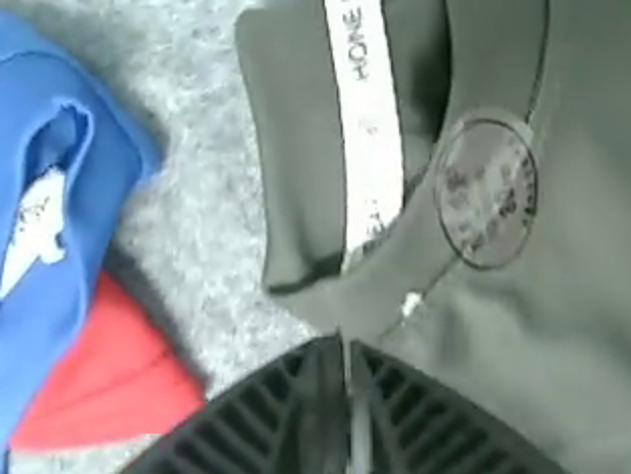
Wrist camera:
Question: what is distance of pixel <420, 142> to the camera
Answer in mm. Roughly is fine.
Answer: Around 179 millimeters.

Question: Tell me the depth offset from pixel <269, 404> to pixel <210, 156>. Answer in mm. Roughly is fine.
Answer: Around 82 millimeters.

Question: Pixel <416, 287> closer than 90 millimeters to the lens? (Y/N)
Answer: N.

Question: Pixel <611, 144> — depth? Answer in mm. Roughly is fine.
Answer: Around 185 millimeters.

